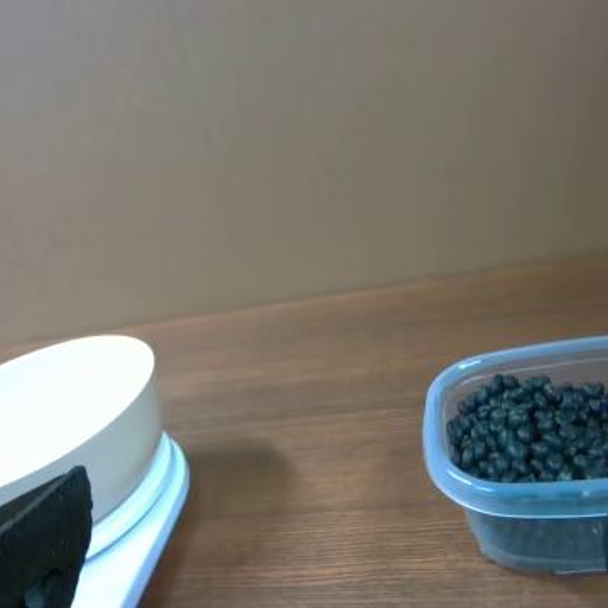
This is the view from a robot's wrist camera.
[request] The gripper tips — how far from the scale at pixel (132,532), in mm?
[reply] Estimated at 284 millimeters.
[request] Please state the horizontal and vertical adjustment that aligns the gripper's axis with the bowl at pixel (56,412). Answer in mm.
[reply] To line the gripper up with the bowl at pixel (56,412) in its own frame, it should move 226 millimeters left and 172 millimeters down.
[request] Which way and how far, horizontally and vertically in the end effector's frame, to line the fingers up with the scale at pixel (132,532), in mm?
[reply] Move the gripper 135 millimeters left and 188 millimeters down.
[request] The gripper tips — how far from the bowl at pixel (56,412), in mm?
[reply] Estimated at 386 millimeters.
